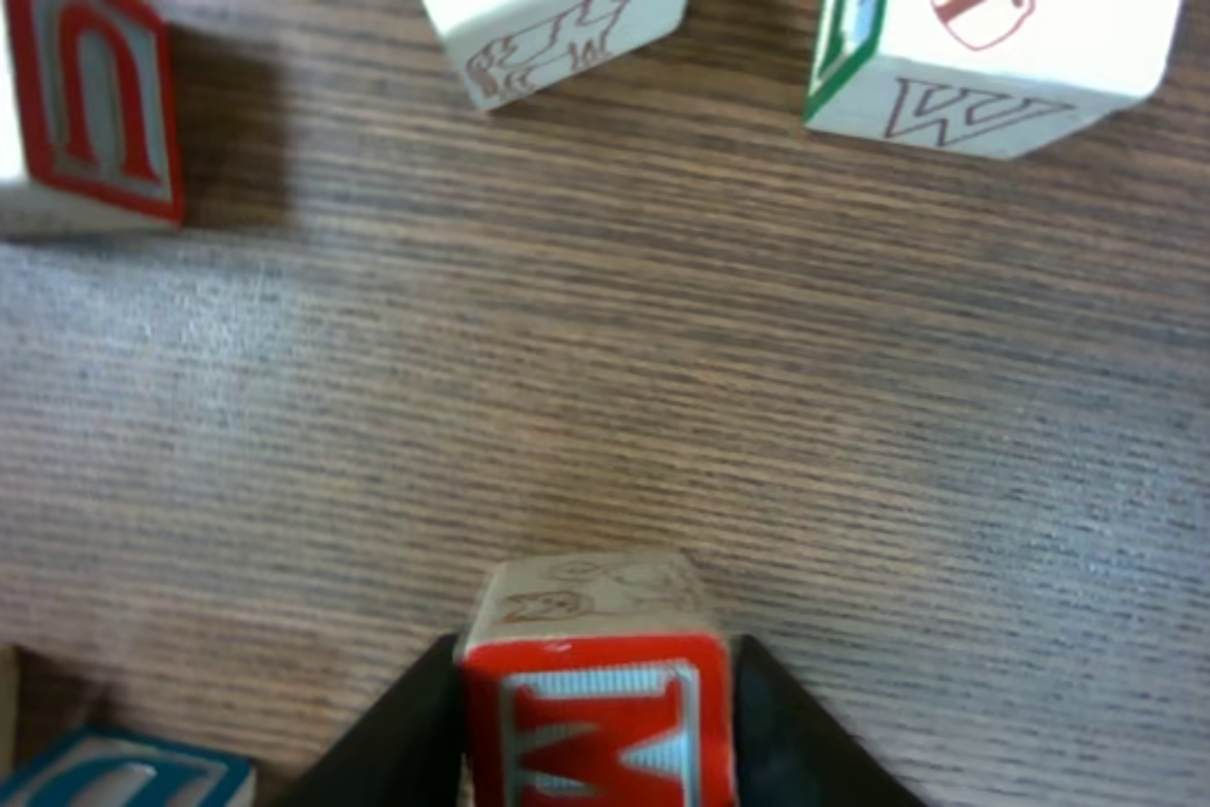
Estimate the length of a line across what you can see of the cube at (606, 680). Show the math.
True size ≈ 2.9 cm
Endpoints: (467, 685), (729, 677)
Size in pixels = √((729 - 467)² + (685 - 677)²) = 262 px
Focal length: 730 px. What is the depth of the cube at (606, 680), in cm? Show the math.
Distance = focal length × true size / size in pixels = 730 × 2.9 / 262 = 8.1 cm
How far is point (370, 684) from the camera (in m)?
0.11
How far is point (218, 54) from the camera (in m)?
0.10
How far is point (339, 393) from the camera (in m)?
0.11
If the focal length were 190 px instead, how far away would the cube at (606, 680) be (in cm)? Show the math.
Distance = focal length × true size / size in pixels = 190 × 2.9 / 262 = 2.1 cm
